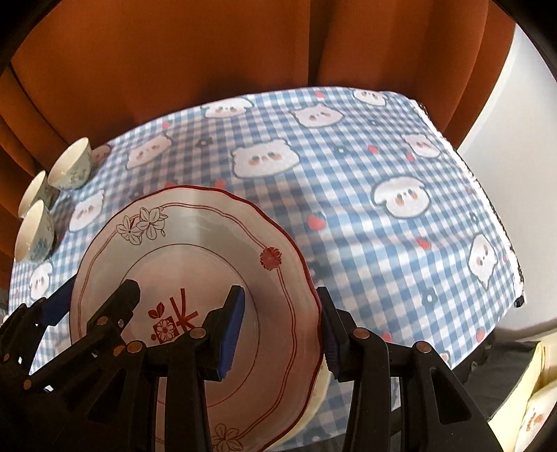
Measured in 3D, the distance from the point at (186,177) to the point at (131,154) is 17.2 centimetres.
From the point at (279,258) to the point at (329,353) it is 5.3 centimetres.
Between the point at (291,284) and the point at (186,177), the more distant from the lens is the point at (186,177).
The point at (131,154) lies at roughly 32.7 centimetres from the camera.
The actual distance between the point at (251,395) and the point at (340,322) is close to 6.8 centimetres.
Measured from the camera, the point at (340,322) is 8.4 centimetres away.
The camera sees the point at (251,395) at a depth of 9.6 centimetres.
